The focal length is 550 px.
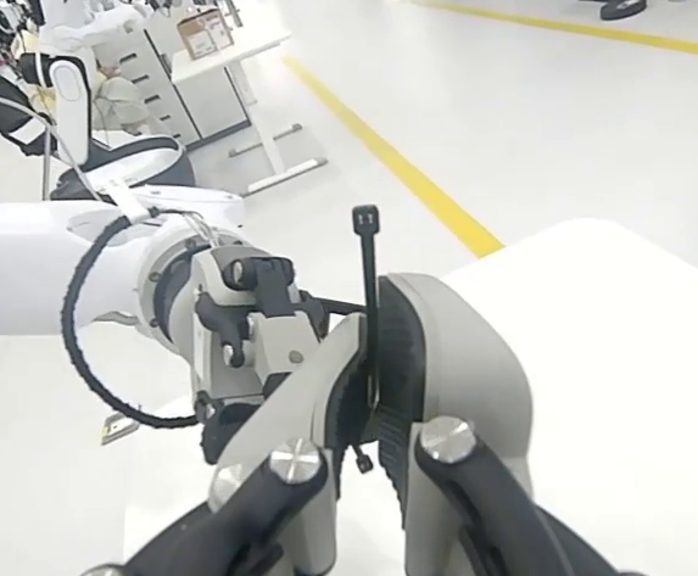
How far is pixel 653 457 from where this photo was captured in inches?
15.16

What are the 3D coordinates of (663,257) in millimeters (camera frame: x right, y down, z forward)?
(334, -31, 561)

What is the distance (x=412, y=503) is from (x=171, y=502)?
471 mm

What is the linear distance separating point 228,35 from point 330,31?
245.8 centimetres

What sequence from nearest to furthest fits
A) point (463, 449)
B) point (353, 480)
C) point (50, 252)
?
point (463, 449) < point (50, 252) < point (353, 480)

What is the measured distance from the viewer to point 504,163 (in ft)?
7.467

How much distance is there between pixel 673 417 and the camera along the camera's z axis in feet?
1.333

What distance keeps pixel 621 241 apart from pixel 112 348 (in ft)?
6.760

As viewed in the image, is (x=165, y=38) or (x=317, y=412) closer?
(x=317, y=412)

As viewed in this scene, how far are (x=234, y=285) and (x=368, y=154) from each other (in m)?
2.668

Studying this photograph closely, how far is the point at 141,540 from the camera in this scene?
476 millimetres

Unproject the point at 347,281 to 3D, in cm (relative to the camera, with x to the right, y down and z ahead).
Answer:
(0.3, -1.5, 197.1)

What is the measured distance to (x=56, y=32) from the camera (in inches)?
97.63

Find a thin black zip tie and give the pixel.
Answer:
[372,269]

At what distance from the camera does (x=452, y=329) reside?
4.01 inches

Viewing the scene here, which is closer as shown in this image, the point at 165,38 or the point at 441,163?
the point at 441,163

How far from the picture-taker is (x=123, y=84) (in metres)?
3.331

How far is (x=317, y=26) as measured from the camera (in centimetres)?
527.2
